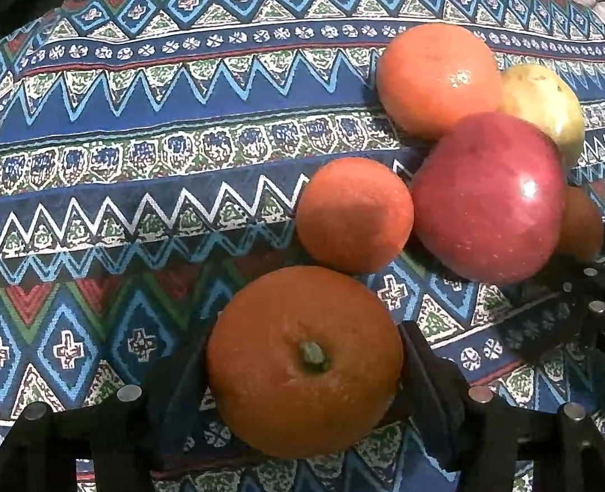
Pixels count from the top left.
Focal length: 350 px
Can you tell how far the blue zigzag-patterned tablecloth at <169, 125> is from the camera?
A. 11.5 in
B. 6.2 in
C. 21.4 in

B

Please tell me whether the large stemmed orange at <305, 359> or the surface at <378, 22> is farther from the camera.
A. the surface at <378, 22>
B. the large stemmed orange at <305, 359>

A

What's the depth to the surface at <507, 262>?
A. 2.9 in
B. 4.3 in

B

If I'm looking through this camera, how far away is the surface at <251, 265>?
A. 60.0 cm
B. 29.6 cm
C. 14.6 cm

C

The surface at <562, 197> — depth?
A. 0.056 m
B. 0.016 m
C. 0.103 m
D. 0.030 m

C

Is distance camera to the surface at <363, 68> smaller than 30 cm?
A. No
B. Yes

B

